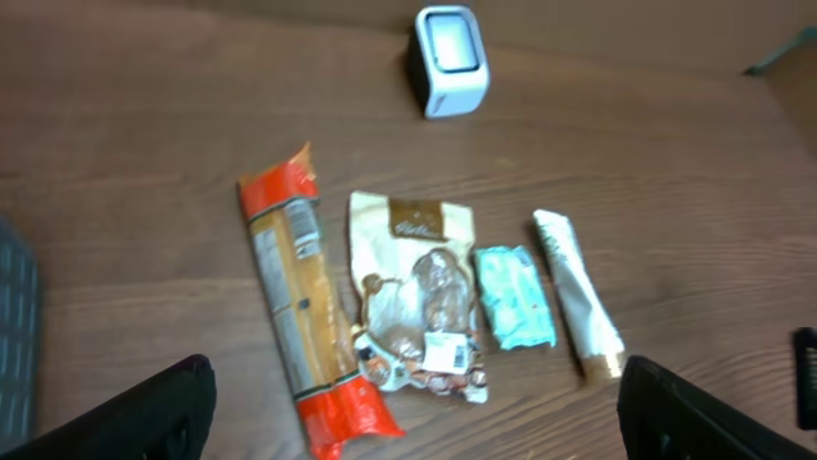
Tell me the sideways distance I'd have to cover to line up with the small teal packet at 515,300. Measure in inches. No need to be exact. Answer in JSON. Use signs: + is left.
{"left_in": -5}
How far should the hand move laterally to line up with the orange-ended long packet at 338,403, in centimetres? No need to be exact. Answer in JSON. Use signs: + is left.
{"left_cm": 6}
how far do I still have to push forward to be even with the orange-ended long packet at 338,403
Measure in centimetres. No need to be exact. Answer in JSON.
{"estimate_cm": 18}
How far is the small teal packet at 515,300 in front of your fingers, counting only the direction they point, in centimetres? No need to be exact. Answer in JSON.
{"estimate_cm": 32}
